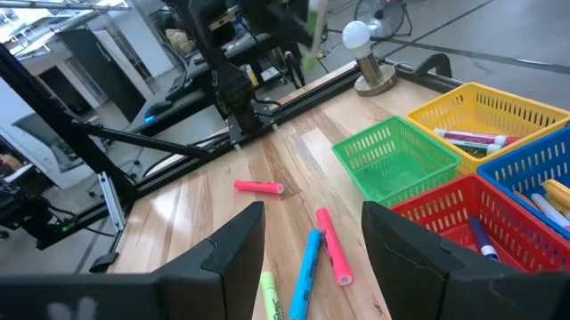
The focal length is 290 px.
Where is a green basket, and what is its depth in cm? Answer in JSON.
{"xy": [398, 164], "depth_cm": 43.8}
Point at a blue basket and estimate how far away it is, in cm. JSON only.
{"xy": [535, 164], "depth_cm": 29.8}
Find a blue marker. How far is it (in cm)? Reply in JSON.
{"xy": [301, 293], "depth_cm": 31.9}
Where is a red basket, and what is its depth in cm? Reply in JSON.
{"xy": [533, 249], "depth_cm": 24.5}
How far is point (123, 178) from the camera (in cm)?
71.8
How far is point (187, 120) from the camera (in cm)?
115.2
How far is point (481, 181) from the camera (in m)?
0.285
